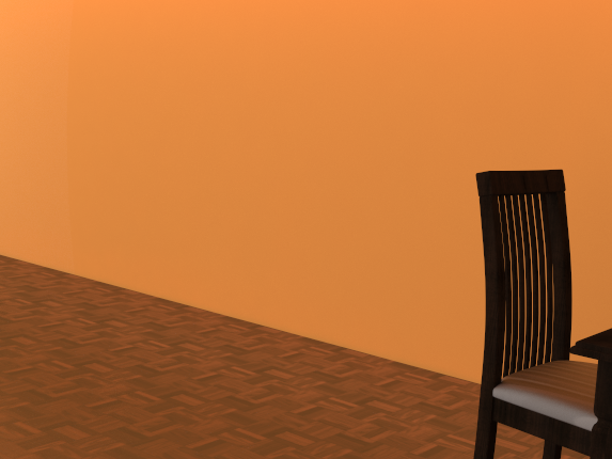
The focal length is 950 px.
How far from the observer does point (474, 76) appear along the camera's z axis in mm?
3139

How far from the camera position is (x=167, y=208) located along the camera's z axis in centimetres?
413

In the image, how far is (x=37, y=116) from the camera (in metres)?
4.69

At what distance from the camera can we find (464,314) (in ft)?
10.6

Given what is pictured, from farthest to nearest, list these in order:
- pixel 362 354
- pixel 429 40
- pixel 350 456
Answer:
pixel 362 354
pixel 429 40
pixel 350 456

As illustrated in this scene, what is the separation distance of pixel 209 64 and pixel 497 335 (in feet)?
7.88

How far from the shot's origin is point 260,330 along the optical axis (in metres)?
3.74

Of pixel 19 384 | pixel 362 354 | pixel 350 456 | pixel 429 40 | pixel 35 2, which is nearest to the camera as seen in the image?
pixel 350 456

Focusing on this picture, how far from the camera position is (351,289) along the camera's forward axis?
3522mm

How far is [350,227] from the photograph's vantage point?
3.51 m

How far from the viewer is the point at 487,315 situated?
71.8 inches

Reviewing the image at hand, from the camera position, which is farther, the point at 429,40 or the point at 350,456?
the point at 429,40

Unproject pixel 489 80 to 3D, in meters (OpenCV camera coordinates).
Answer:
(0.60, -0.49, 3.10)

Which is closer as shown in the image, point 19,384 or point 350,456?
point 350,456

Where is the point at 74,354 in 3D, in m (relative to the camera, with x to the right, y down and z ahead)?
(-0.79, 0.43, 3.23)

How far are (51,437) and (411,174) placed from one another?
4.99 feet

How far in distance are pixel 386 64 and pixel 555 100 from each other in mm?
660

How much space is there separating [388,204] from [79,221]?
1.79 metres

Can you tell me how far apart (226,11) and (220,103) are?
0.37 meters

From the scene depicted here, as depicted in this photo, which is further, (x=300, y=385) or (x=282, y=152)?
(x=282, y=152)

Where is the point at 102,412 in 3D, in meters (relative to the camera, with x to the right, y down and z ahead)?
(-0.58, 0.52, 2.69)

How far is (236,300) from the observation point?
390cm

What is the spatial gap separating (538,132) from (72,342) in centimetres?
177
